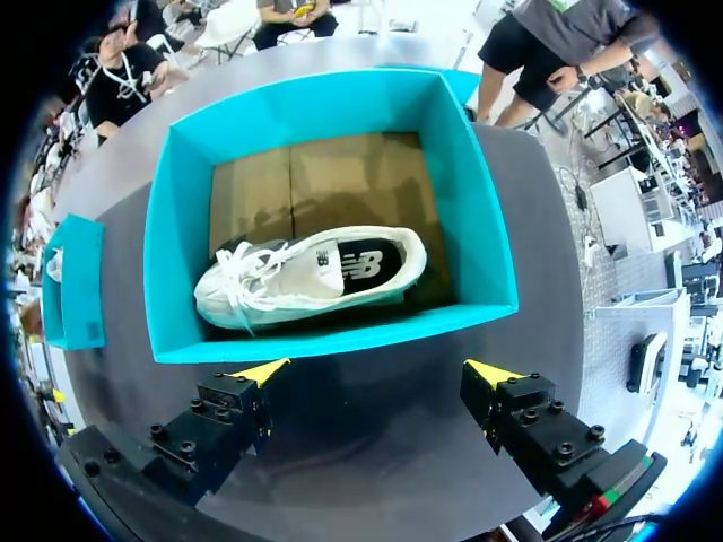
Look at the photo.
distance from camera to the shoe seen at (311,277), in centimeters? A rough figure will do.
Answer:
23 cm
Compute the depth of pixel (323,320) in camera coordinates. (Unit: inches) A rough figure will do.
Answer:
12 in
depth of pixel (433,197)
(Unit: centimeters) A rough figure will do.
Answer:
34 cm
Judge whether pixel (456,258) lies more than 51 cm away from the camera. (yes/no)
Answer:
No
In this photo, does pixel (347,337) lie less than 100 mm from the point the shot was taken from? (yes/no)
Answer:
No
